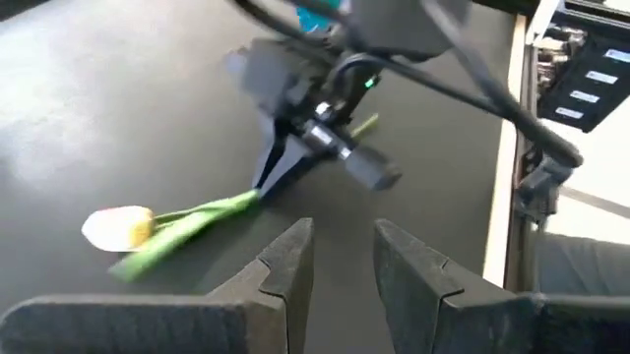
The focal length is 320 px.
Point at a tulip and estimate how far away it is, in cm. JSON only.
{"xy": [118, 228], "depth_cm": 24.1}
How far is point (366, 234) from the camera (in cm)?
28.6
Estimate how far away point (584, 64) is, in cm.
57.8
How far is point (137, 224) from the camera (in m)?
0.244
